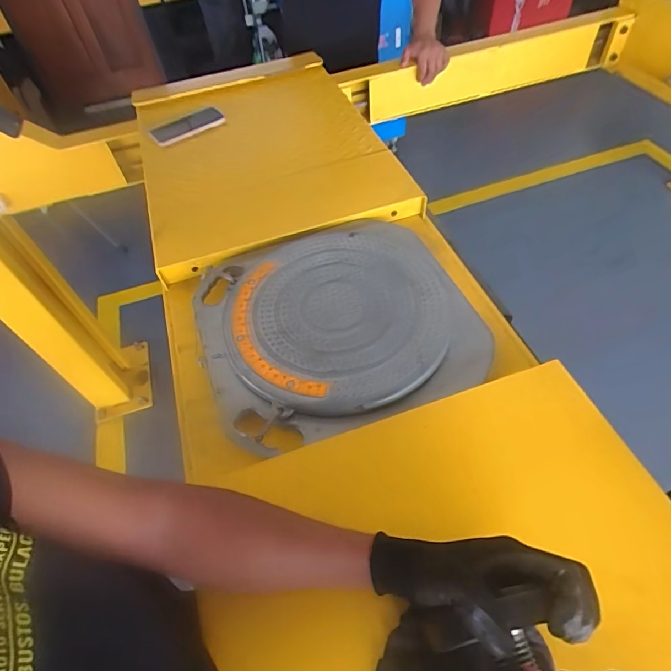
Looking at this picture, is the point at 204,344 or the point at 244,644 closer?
the point at 244,644

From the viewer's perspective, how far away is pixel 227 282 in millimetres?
733

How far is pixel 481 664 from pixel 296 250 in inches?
22.69

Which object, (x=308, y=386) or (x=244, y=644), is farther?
(x=308, y=386)

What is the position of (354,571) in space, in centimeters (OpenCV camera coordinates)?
(1.7, 21.6, 40.1)

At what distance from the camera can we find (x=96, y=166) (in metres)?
1.175

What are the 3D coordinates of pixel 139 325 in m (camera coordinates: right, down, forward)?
(-0.985, -0.051, 2.202)

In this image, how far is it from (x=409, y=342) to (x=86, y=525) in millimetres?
415

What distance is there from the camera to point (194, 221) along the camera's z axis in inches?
57.91

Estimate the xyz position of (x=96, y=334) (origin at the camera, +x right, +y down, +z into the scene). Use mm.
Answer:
(-943, -3, 1729)

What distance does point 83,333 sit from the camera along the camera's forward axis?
1.637m

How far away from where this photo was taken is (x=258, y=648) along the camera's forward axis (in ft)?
1.339

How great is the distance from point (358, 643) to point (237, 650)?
0.113 metres

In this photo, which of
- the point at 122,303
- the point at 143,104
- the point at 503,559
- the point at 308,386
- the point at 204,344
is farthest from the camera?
the point at 122,303

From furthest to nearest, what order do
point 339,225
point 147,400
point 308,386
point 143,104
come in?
point 147,400 → point 143,104 → point 339,225 → point 308,386

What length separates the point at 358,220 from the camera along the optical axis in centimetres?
79.1

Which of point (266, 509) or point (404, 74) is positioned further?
point (404, 74)

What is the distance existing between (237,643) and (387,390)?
30.8 cm

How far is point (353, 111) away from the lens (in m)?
1.050

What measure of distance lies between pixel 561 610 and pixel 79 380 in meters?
1.750

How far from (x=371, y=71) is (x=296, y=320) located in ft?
3.066

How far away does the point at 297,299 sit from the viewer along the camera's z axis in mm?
669

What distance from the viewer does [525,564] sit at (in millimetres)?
338
